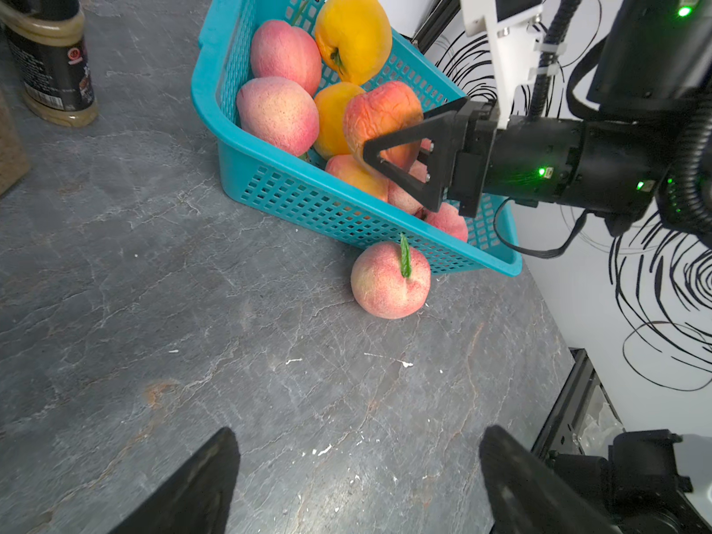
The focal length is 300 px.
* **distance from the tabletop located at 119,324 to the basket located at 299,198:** 15.3 centimeters
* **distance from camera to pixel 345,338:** 29.9 centimeters
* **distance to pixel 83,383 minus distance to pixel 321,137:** -14.3 centimeters
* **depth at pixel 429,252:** 32.5 centimeters
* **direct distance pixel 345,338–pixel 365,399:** 5.7 centimeters
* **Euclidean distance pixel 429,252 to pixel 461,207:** 10.0 centimeters
